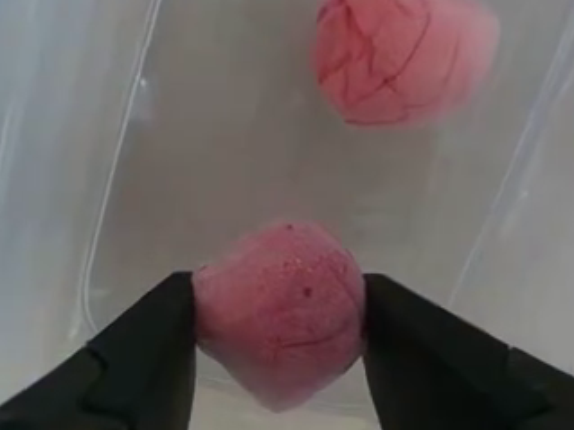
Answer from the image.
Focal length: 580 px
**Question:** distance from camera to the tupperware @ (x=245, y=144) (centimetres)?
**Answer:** Around 11.9 cm.

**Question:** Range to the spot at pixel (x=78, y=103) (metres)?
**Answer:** The camera is 0.110 m from the spot at pixel (x=78, y=103).

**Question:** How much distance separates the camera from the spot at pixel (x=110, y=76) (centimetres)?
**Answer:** 11.0 cm.

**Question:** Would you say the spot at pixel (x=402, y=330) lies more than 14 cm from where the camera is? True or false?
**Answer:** False

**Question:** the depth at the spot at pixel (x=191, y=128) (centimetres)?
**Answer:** I'd estimate 11.6 cm.

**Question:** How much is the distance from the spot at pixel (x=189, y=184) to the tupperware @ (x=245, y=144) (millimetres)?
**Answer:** My estimate is 14 mm.

